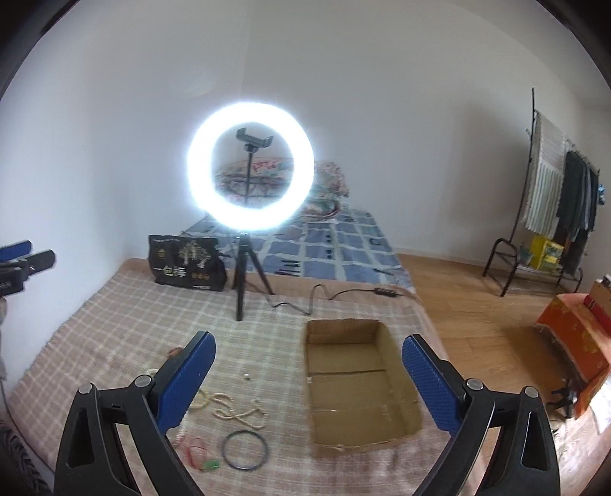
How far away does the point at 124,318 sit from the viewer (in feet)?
1.462

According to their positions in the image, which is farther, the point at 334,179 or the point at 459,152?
the point at 459,152

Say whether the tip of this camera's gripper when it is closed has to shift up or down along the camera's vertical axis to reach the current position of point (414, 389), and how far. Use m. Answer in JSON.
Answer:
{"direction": "down", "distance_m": 0.164}

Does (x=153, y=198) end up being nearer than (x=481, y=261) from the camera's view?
Yes

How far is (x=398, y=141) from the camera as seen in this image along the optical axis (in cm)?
141.6

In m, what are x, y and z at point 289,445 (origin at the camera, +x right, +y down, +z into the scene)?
(-0.027, 0.271, 0.275)

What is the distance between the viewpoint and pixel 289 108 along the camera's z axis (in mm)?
1376

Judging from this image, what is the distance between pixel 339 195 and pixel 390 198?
63.8cm

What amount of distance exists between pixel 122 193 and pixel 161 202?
0.243m

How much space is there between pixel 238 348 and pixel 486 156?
2.090 m

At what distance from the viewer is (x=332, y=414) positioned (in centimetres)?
32.4

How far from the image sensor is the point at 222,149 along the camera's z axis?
51.31 inches

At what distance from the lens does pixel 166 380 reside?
2.55 inches

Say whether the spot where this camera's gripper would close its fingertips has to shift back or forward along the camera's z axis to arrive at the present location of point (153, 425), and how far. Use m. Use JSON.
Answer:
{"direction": "back", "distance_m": 0.086}

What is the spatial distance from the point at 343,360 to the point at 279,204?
0.331 m

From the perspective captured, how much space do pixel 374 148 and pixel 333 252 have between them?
99.1 cm

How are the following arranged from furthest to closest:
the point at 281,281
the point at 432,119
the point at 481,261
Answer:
the point at 481,261 > the point at 432,119 > the point at 281,281

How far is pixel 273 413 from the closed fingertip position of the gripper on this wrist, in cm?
28.8

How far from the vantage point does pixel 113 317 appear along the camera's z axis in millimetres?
438

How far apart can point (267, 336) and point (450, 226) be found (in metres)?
1.782

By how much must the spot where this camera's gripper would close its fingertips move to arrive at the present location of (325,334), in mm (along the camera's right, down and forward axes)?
(36, 105, 337)

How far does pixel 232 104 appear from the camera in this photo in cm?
124.7

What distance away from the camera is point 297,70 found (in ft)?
4.022

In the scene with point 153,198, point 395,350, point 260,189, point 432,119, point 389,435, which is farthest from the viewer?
point 432,119

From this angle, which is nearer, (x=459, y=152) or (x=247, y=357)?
(x=247, y=357)

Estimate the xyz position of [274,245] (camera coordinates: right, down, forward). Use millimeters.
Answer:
(-137, -83, 966)

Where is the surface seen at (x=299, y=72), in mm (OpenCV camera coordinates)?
(-52, -1347, 1230)
